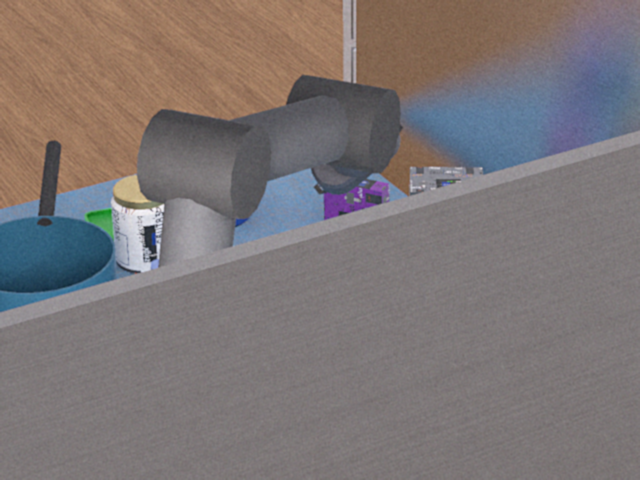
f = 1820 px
How far is the jar at [135, 226] located from point [87, 254]?
=> They're about 8 centimeters apart.
Determine whether the jar at [135, 226] is positioned farther from the camera than point [230, 59]. Write 1 for yes and 0 for no.
=> 0
What's the depth to point [138, 201]?
=> Approximately 245 centimeters.
